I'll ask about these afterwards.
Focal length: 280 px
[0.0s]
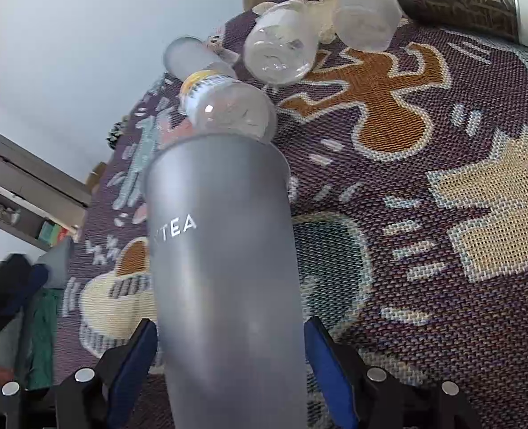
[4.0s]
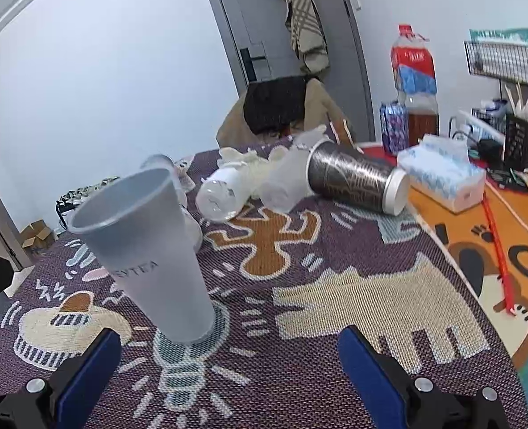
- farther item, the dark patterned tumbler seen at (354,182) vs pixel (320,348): The dark patterned tumbler seen at (354,182)
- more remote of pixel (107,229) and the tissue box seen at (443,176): The tissue box seen at (443,176)
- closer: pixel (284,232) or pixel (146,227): Pixel (146,227)
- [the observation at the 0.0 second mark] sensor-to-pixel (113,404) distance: 2 in
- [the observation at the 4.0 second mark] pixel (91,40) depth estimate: 54 in
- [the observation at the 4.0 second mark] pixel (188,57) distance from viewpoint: 61 in
